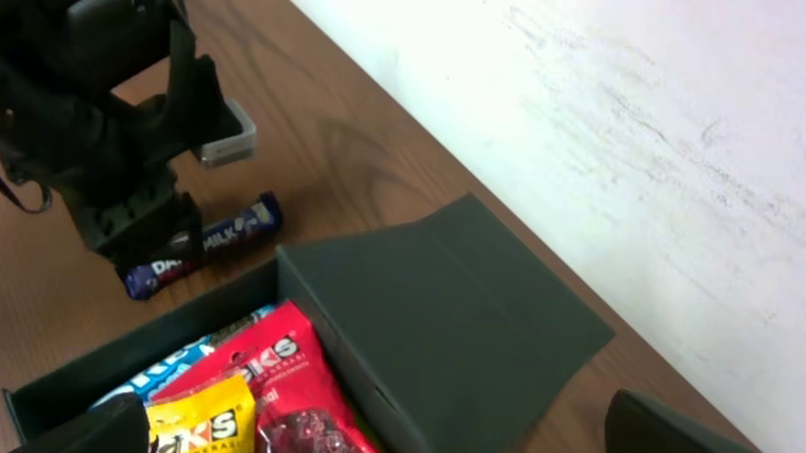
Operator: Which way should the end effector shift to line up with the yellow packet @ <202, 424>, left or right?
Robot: Left.
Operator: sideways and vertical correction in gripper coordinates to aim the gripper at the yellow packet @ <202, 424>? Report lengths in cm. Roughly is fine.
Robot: Left: 10 centimetres, down: 13 centimetres.
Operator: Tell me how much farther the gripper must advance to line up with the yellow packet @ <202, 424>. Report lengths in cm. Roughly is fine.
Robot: 13 centimetres.
